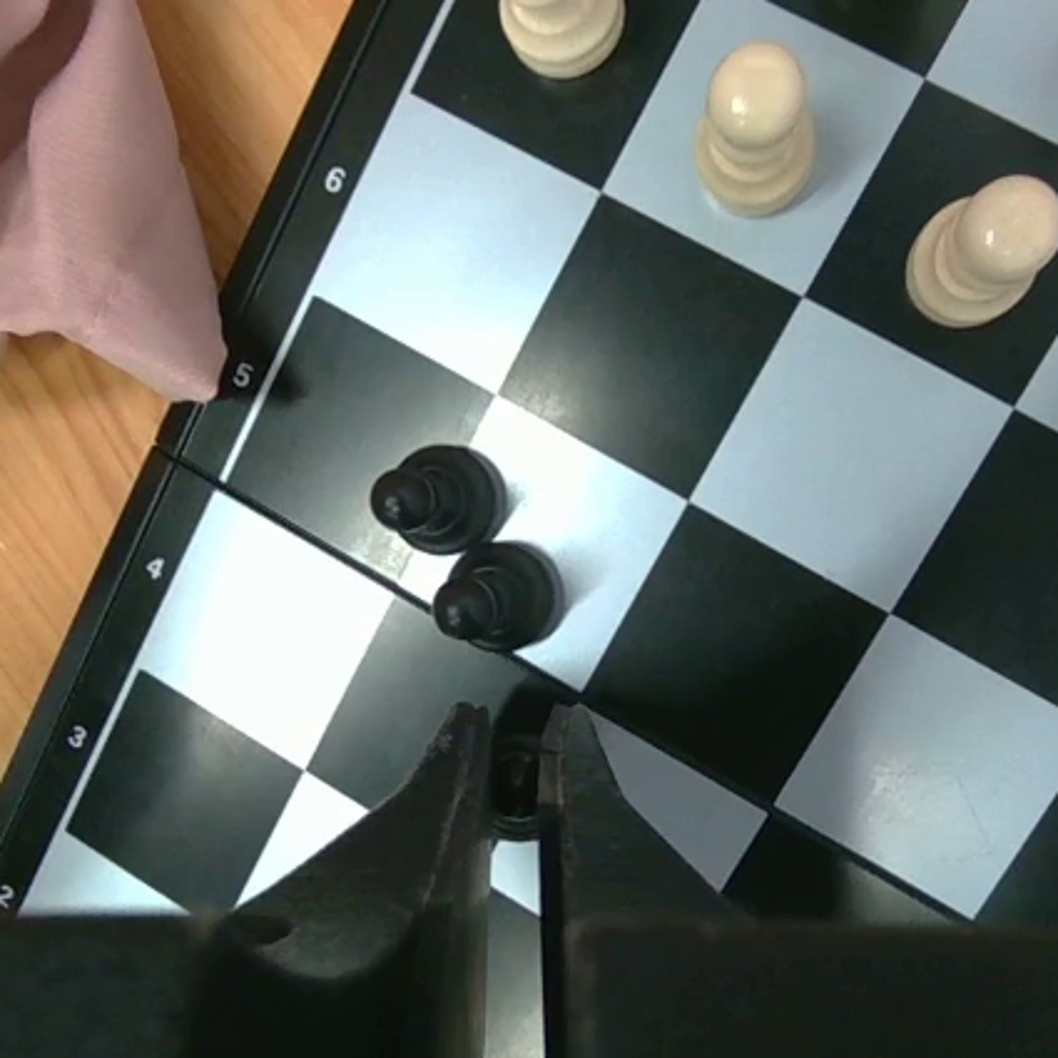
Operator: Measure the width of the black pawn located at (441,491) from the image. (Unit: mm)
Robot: 15 millimeters.
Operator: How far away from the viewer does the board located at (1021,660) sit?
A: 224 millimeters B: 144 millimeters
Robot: B: 144 millimeters
